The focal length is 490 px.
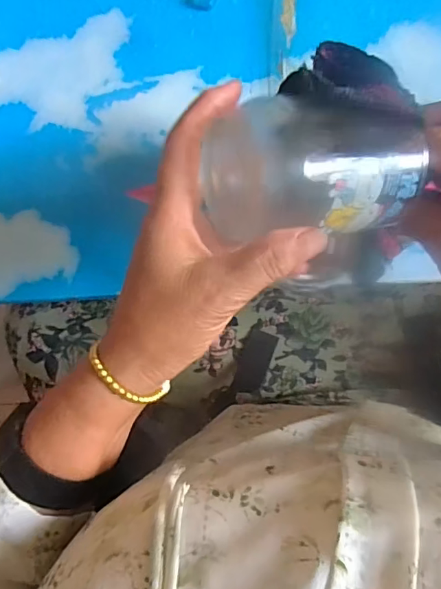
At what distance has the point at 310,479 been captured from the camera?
0.779ft

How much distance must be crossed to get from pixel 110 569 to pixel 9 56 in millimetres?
467

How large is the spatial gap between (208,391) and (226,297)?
0.298m

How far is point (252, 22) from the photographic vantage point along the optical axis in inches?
17.62

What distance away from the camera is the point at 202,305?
8.98 inches

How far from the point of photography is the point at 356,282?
1.652 feet

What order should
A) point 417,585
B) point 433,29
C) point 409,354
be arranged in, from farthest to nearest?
point 409,354 > point 433,29 > point 417,585

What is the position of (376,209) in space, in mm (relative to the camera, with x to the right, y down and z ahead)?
(80, -44, 250)

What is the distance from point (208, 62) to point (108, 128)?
11.0cm

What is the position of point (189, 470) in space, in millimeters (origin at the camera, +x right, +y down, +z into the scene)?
(-16, 95, 259)

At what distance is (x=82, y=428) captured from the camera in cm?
24.4

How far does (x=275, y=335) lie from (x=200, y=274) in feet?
0.980

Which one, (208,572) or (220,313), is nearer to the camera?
(208,572)

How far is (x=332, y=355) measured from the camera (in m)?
0.515

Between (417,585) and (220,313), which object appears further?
(220,313)

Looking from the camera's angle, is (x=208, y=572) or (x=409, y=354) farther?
(x=409, y=354)

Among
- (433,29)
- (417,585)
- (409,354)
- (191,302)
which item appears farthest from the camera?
(409,354)

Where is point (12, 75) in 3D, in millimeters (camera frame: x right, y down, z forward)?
(-199, -210, 476)

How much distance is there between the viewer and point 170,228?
241mm

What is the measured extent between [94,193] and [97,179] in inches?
0.53

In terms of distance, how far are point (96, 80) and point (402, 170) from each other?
32.8 centimetres

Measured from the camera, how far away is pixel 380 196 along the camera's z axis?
24.5 cm

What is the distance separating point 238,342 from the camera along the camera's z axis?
51.9cm
